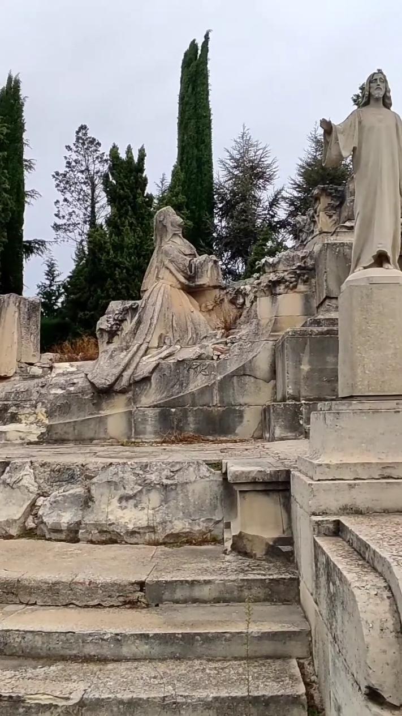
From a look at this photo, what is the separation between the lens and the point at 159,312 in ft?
25.7

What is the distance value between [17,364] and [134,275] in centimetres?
1056

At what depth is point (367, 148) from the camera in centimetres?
380

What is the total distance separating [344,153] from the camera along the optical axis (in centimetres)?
382

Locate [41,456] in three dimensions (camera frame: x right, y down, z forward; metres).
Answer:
(-1.38, 0.85, 4.73)

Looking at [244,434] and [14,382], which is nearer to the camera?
[244,434]

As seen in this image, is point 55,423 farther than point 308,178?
No

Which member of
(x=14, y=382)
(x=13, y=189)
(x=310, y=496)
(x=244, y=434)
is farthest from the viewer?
(x=13, y=189)

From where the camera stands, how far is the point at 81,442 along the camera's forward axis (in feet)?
22.1

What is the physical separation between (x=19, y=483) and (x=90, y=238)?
18.4 m

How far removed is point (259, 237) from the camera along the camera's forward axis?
24047mm

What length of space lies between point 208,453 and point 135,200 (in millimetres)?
19224

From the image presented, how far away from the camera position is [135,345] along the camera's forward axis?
7426mm

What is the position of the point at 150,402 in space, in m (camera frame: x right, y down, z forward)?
(-0.63, 0.56, 6.81)

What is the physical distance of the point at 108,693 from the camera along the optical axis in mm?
2338

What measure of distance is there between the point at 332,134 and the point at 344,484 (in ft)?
8.21

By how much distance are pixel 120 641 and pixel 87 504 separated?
135 cm

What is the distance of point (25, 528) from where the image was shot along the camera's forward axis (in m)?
3.96

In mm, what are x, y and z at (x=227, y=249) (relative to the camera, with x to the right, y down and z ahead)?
(1255, -5240, 26344)

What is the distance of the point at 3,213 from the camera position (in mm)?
20953

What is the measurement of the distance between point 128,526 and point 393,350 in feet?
6.95

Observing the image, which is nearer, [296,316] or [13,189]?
[296,316]

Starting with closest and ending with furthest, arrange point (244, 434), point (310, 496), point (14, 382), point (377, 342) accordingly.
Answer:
point (310, 496)
point (377, 342)
point (244, 434)
point (14, 382)
